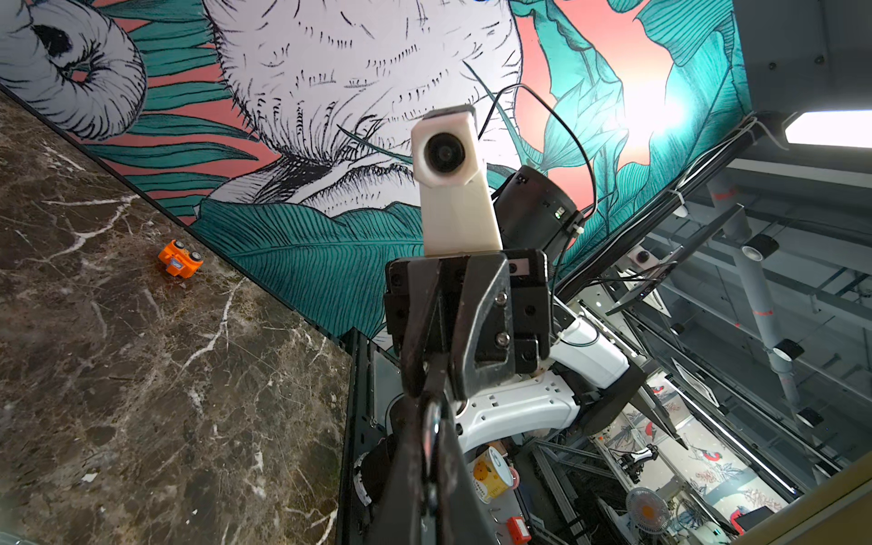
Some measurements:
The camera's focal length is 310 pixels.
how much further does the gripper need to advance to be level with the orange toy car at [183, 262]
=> 11.6 in.
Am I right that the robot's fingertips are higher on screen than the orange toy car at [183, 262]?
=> No.
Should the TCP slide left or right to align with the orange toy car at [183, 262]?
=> Left.
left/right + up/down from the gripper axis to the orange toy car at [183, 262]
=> Left by 12.2 in, then down by 3.5 in.
